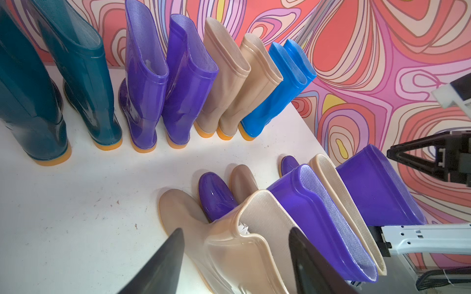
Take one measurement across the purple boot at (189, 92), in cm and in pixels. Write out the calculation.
Physical span ≈ 26.7 cm
Endpoints: (186, 144), (195, 27)
Span in pixels = sqrt((195 - 186)^2 + (144 - 27)^2) = 117 px
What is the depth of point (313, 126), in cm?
87.1
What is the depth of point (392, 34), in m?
0.569
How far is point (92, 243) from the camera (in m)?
0.309
